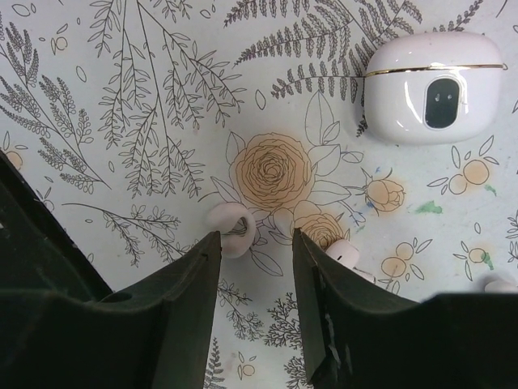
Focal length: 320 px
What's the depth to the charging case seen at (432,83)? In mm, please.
About 124 mm
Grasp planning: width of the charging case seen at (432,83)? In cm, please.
About 5.2 cm
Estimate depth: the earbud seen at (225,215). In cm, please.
About 16.6 cm
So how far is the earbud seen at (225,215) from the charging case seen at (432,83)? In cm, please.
About 11.0 cm
